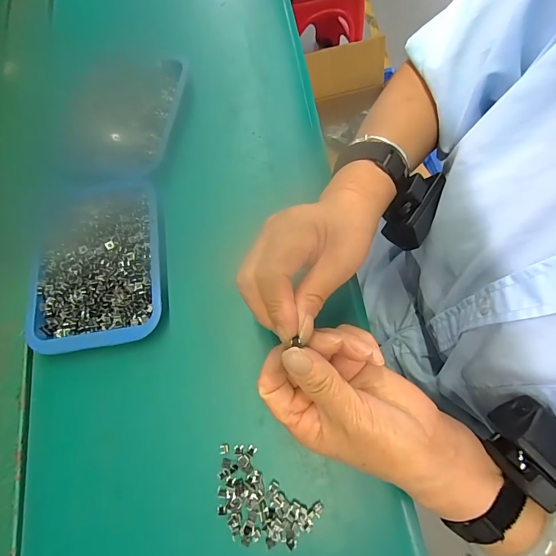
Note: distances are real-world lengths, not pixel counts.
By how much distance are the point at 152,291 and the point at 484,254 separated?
0.871 feet

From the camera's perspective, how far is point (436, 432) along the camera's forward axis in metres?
0.214

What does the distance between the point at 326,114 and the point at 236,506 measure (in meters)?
1.104

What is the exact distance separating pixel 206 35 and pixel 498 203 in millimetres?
383

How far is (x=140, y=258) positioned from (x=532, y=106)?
308mm

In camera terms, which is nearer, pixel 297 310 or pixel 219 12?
pixel 297 310

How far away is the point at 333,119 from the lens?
3.687 feet

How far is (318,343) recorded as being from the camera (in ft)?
0.691

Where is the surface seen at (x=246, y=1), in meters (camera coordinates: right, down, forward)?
(-0.039, -0.348, 0.423)

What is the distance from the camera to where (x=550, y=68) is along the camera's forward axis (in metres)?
0.188

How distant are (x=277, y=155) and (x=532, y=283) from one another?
0.257 meters

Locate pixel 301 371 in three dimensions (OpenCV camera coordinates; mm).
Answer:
(14, 54, 201)

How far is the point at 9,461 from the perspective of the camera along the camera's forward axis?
0.935ft

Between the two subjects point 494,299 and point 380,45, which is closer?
point 494,299

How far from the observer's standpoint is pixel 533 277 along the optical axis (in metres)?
0.196

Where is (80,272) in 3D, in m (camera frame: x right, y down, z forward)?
(-0.171, -0.005, 0.300)

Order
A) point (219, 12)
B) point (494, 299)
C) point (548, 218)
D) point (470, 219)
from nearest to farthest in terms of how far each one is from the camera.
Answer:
point (548, 218)
point (494, 299)
point (470, 219)
point (219, 12)

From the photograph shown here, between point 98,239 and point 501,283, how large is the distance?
31.8cm

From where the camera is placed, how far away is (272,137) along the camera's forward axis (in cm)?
36.6

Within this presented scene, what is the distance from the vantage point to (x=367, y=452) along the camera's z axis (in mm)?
198

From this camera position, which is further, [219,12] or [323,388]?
[219,12]

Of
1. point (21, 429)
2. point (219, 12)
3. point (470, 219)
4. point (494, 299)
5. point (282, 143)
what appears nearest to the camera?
point (494, 299)

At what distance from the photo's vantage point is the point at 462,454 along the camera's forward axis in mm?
217
